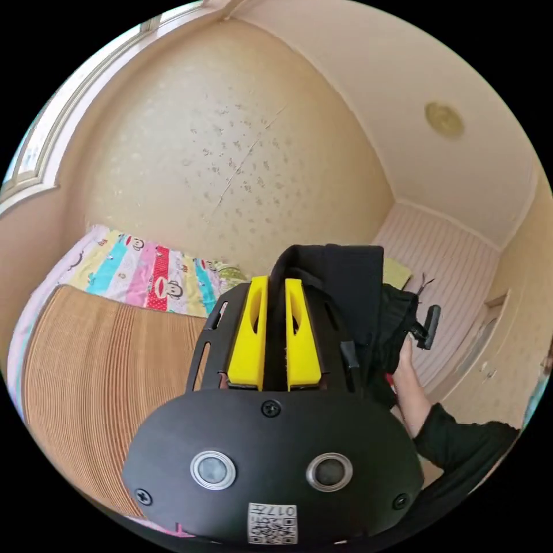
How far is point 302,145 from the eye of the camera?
139.1cm

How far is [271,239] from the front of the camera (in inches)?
75.05

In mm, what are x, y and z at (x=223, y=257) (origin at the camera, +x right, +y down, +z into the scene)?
(-604, -282, 1694)

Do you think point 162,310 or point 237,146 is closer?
point 162,310

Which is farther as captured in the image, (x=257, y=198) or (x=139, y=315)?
(x=257, y=198)

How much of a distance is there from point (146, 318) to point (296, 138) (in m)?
2.012

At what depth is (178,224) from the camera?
4.193 feet

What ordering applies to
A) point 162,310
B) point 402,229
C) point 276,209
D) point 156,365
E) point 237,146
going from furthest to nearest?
point 402,229
point 276,209
point 237,146
point 162,310
point 156,365

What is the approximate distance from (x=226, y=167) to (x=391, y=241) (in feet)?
10.690

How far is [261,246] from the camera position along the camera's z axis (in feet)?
6.149

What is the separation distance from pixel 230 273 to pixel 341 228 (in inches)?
75.07

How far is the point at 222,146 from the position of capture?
1.067 metres

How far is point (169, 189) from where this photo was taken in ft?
3.492

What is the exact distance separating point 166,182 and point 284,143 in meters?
1.189

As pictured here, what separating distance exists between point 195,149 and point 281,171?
889mm

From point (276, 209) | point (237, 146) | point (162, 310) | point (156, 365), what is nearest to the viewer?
point (156, 365)

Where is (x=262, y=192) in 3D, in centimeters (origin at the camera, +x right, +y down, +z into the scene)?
(-17.7, -94.3, 152.4)

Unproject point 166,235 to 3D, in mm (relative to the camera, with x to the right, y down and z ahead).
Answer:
(-1049, -449, 1259)

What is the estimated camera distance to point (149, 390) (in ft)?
1.284

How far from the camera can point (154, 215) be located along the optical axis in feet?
3.648

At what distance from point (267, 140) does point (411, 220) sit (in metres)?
3.220

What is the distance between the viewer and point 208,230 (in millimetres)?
1456

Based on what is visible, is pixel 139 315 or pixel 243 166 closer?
pixel 139 315
